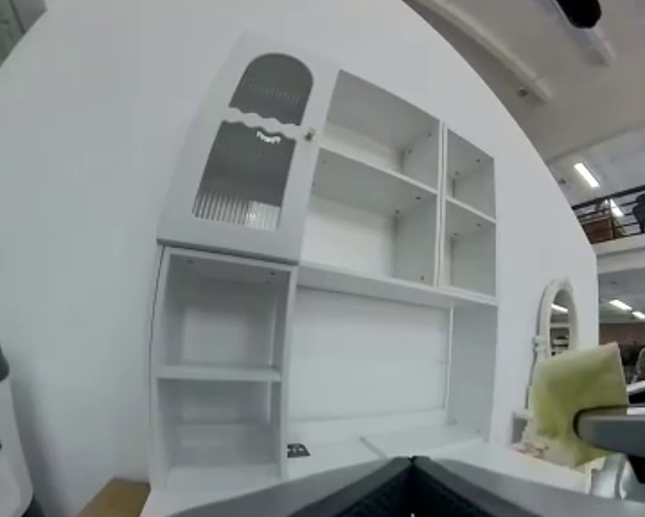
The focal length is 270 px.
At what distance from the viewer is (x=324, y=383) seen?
0.821 metres

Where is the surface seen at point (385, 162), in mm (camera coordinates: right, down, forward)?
(233, -389, 1075)

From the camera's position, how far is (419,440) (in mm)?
713

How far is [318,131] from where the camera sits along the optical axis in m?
0.714

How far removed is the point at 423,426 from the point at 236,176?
1.010 m

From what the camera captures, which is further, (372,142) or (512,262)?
(512,262)

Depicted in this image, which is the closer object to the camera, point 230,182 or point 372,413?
point 230,182

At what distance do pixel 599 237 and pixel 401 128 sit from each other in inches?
181.53

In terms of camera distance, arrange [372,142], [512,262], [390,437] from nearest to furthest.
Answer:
[390,437] → [372,142] → [512,262]

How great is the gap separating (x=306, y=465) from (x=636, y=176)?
21.320 feet

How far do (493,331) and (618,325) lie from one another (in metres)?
7.542

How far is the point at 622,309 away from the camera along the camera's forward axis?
3749mm

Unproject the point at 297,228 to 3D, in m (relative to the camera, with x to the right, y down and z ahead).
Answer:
(-0.056, -0.066, 0.635)

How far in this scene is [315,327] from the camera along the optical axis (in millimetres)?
861

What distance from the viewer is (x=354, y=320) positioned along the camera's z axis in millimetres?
905

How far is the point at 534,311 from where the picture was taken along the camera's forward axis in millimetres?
1212

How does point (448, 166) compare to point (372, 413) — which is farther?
point (448, 166)

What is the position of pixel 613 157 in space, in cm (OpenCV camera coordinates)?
(502.1, -233.4, 322.2)

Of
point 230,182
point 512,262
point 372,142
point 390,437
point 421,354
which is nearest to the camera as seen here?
point 230,182

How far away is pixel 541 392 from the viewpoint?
126 millimetres

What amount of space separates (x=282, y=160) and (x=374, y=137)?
544 millimetres

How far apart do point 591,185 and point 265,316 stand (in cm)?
628.6

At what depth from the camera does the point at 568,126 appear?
3.488 meters
